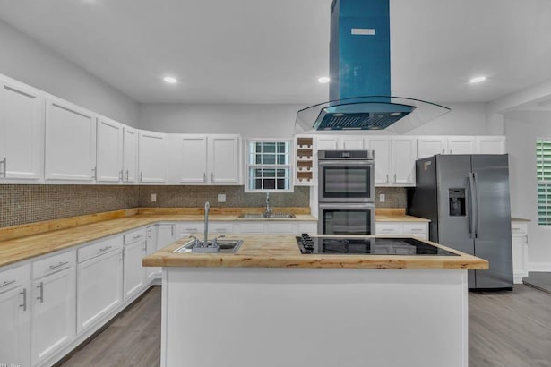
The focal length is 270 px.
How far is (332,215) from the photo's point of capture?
3755 millimetres

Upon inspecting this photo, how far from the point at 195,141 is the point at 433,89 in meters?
3.54

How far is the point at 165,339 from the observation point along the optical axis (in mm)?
1688

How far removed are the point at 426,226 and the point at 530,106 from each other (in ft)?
8.79

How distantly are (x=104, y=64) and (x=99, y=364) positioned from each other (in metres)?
2.97

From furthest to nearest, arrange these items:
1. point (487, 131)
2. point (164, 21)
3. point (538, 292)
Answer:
point (487, 131) > point (538, 292) > point (164, 21)

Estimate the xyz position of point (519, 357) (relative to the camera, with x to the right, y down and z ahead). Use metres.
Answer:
(2.00, 1.43, 2.24)

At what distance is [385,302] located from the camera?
1.68 m

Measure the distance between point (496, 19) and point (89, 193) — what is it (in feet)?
14.9

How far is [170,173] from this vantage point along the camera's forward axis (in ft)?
13.4

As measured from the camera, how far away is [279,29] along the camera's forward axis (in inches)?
93.4

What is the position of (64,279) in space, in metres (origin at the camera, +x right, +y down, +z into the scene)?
(-1.63, 0.74, 2.10)

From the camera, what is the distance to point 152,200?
4.46 metres

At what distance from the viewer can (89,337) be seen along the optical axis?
2427 mm

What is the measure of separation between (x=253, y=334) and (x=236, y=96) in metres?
3.34

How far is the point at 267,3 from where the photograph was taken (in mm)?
2035

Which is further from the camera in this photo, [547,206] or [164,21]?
[547,206]

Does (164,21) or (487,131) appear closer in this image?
(164,21)

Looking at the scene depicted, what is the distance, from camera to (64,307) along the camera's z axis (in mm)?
2095

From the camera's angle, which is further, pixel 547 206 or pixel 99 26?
pixel 547 206

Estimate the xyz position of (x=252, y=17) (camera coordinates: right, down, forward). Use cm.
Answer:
(-19, -136, 221)

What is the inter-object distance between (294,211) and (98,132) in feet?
9.47

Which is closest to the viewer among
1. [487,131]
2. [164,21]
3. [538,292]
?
[164,21]
